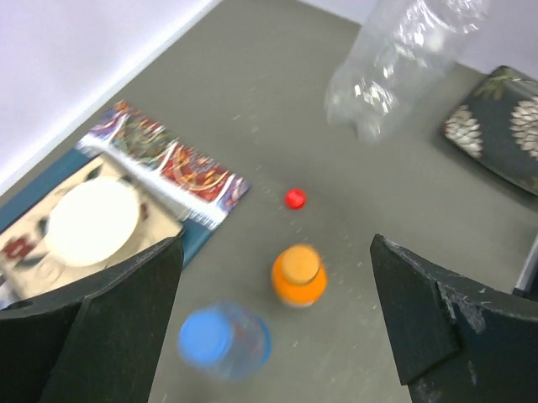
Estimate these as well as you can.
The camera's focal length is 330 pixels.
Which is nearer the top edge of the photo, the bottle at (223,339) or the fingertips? the fingertips
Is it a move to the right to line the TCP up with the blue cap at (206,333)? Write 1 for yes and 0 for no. 0
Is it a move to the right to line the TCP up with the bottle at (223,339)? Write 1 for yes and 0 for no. 0
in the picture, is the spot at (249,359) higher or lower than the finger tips lower
